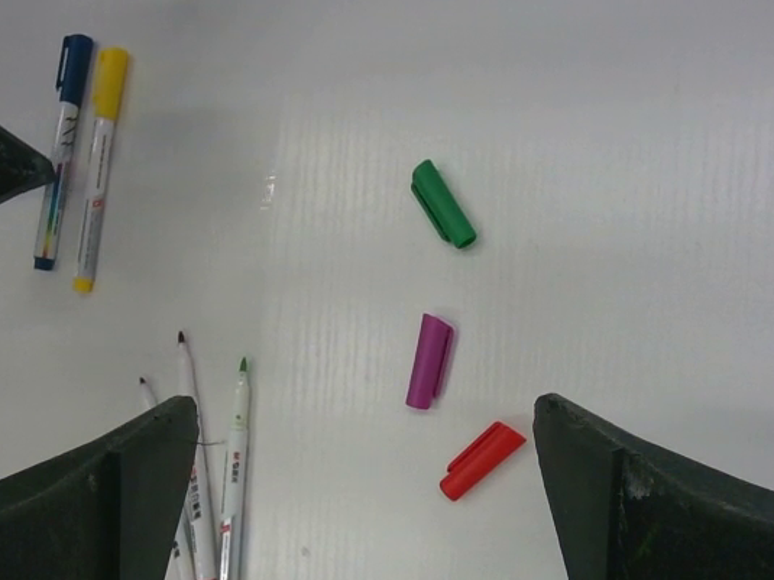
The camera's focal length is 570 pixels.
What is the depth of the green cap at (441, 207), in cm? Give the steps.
Physical size ≈ 4.2 cm
Edges: (416, 167), (465, 246)
Apparent size = √((465 − 416)² + (246 − 167)²) = 93 px
Depth = focal length × physical size ÷ apparent size = 570 × 4.2 ÷ 93 = 25.7 cm
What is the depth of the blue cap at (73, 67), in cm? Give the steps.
Physical size ≈ 4.0 cm
Edges: (67, 101), (80, 34)
Apparent size = √((80 − 67)² + (101 − 34)²) = 68 px
Depth = focal length × physical size ÷ apparent size = 570 × 4.0 ÷ 68 = 33.5 cm
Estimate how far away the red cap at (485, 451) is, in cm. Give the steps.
Physical size ≈ 4.0 cm
Edges: (442, 489), (513, 429)
Apparent size = √((513 − 442)² + (489 − 429)²) = 93 px
Depth = focal length × physical size ÷ apparent size = 570 × 4.0 ÷ 93 = 24.5 cm
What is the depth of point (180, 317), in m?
0.304
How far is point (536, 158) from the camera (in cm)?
24.6
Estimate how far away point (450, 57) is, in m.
0.261
